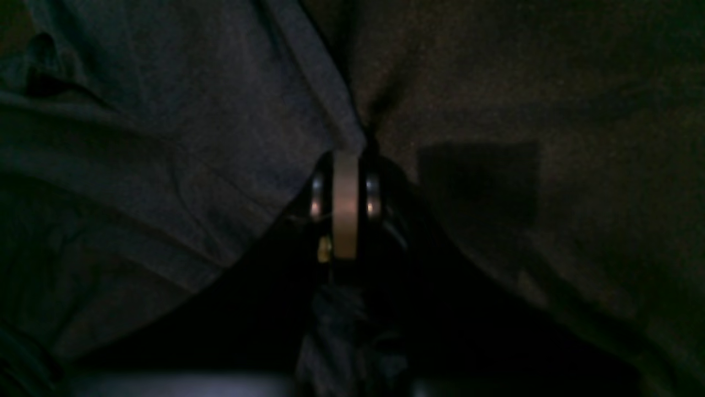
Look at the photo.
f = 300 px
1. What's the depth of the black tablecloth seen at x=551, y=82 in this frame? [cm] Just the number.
10.8
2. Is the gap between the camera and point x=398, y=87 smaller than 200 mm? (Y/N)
Y
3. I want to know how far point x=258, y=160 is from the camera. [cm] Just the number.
14.6
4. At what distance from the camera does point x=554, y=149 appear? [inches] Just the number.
4.3
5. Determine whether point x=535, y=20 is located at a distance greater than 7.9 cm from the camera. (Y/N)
Y
